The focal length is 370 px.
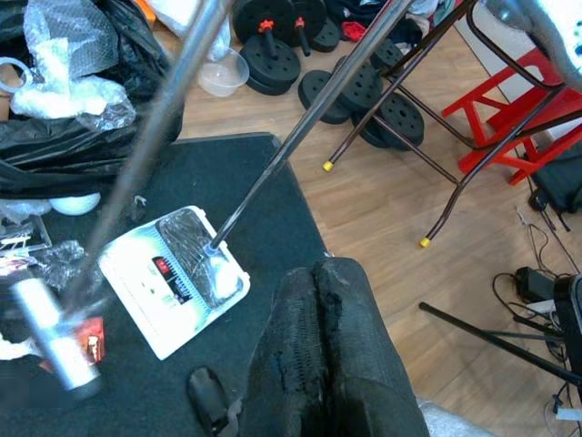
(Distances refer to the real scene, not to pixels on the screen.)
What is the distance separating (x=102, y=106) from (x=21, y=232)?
0.942 ft

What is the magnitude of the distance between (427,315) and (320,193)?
46.7 cm

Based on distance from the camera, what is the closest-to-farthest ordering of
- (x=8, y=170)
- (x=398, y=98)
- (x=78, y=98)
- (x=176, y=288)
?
(x=8, y=170)
(x=78, y=98)
(x=176, y=288)
(x=398, y=98)

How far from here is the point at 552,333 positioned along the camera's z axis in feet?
3.777

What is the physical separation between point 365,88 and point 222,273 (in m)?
0.837

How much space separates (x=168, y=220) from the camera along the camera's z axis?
758 mm

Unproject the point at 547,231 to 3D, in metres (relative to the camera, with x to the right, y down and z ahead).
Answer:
(1.016, 0.063, 1.487)

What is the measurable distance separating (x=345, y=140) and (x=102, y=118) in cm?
68.2

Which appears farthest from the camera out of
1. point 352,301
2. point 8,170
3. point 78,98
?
point 78,98

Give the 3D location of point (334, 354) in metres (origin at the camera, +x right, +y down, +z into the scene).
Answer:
(0.007, 0.025, 0.065)

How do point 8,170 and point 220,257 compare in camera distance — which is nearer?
point 8,170

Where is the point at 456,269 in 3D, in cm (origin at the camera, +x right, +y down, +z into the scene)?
(51.3, 16.9, 118.0)

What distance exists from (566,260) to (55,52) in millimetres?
1770

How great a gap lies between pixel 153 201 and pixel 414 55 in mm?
858

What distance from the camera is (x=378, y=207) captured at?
114.3cm

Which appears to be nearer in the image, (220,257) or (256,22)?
(220,257)

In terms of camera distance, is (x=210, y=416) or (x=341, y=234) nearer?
(x=210, y=416)

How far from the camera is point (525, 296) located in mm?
1238

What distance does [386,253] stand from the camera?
1.080m

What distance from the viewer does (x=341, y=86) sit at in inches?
16.95

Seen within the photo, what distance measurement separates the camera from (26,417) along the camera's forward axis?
60.1 centimetres

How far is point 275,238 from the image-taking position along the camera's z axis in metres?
0.934

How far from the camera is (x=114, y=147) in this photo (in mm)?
688
